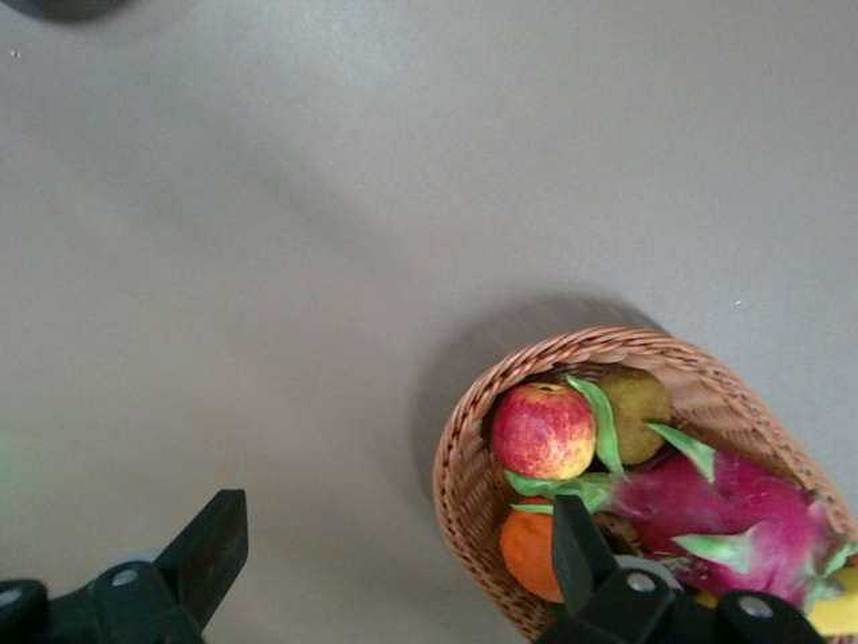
Tell me the sideways offset of the apple relative to the end effector. Roughly is fine.
Answer: right: 3 inches
Where does the orange sit laterally compared with the fingertips? Roughly is fine.
Answer: right: 3 inches
How far forward is the orange, measured from the fingertips along where the gripper points? Roughly is fine.
Answer: approximately 8 inches
